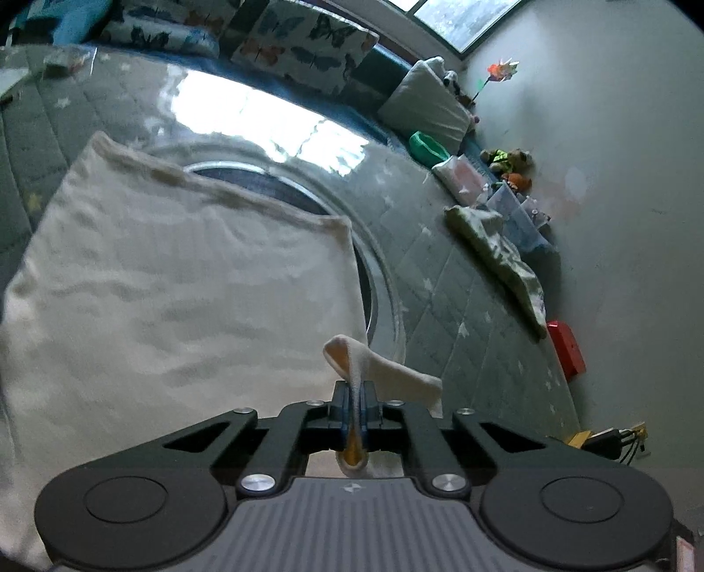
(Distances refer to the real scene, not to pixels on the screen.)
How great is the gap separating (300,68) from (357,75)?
0.365m

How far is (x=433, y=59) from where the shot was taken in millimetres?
1565

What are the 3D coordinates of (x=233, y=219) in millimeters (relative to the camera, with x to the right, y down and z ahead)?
(-104, -79, 264)

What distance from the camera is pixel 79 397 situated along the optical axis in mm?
128

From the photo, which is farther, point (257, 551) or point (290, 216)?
point (290, 216)

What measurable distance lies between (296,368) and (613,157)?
6.514 ft

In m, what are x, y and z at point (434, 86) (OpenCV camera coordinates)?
(0.479, -1.319, 1.559)

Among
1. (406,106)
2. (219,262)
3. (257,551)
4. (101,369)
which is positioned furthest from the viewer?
(406,106)

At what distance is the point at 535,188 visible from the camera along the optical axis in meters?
1.649

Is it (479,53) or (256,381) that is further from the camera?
(479,53)

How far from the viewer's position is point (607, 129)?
123.3 cm

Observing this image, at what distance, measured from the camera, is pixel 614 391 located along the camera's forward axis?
1.182 metres

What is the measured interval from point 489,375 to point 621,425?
1413 millimetres

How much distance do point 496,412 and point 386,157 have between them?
1.478ft

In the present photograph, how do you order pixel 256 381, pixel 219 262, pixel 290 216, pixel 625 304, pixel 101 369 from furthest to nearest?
pixel 625 304 → pixel 290 216 → pixel 219 262 → pixel 256 381 → pixel 101 369

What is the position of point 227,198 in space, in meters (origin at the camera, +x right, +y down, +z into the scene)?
(-0.114, -0.102, 0.270)

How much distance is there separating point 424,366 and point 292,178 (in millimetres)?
250

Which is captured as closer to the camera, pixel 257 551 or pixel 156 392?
pixel 257 551

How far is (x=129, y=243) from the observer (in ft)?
0.629

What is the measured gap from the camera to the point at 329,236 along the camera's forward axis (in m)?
0.326

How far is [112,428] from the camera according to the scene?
0.133 m

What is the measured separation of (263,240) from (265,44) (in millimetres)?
1524

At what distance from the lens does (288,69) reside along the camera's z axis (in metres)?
1.244
